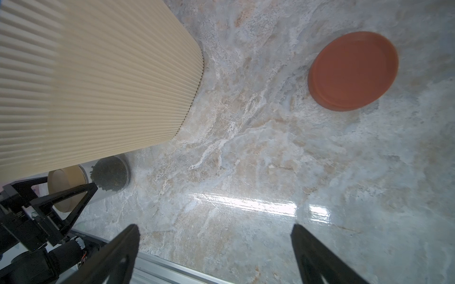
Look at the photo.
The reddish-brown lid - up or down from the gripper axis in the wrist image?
Up.
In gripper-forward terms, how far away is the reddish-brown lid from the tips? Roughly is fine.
~6 in.
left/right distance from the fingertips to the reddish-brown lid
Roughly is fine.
6 in to the right.
